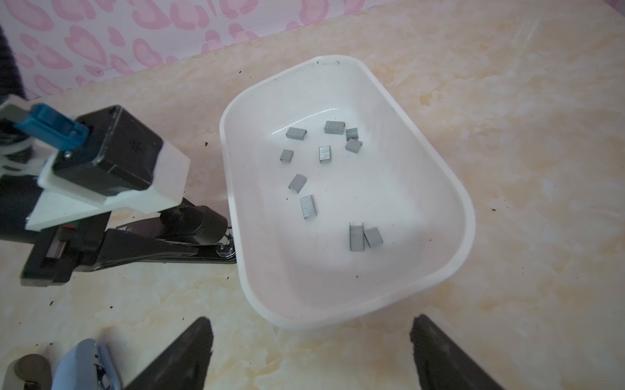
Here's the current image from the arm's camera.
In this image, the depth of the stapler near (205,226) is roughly 19cm.
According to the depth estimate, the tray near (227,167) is 21cm from the camera.
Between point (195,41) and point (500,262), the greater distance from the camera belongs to point (195,41).
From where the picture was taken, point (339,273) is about 21cm away.
